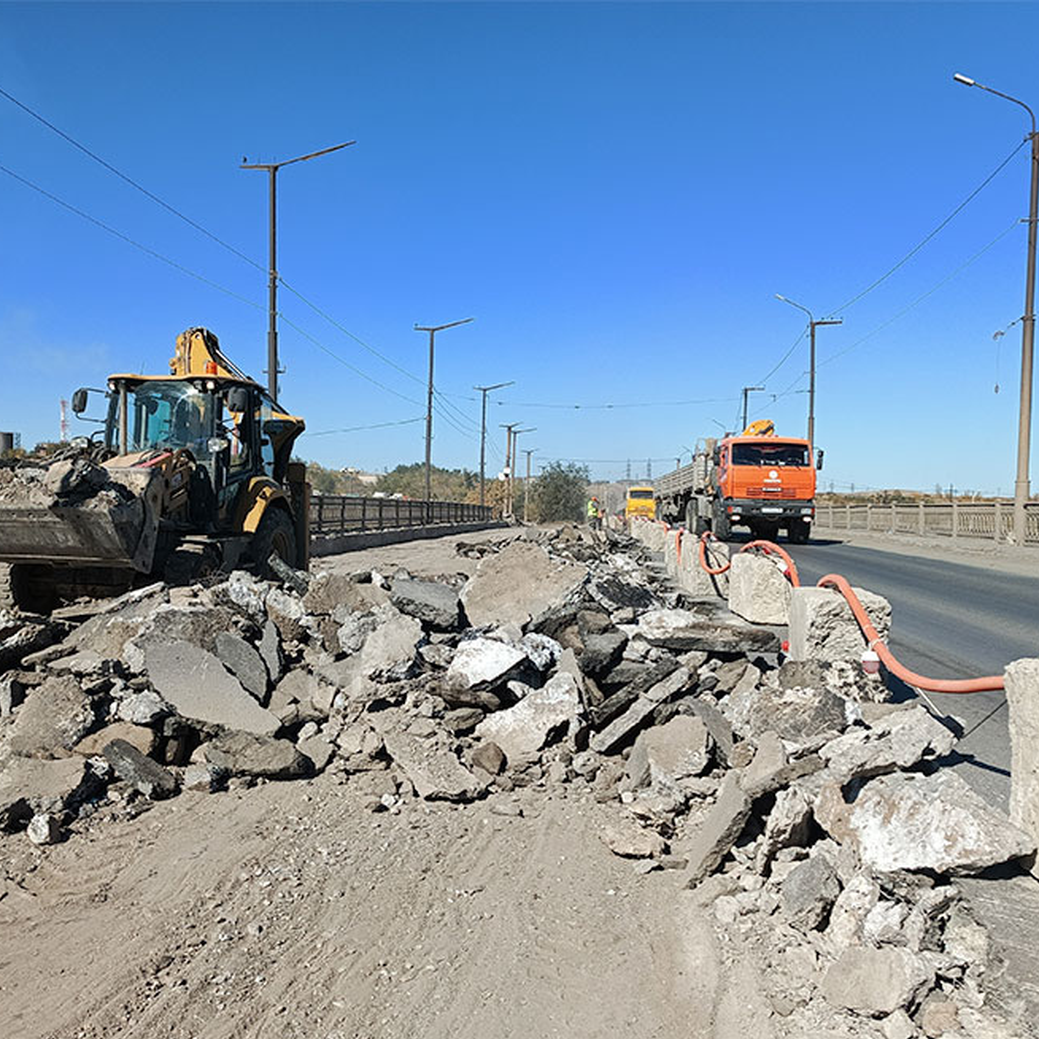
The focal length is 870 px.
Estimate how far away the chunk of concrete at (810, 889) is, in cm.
322.1
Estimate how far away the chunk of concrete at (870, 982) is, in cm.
263.6
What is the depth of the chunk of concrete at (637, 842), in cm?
409.4
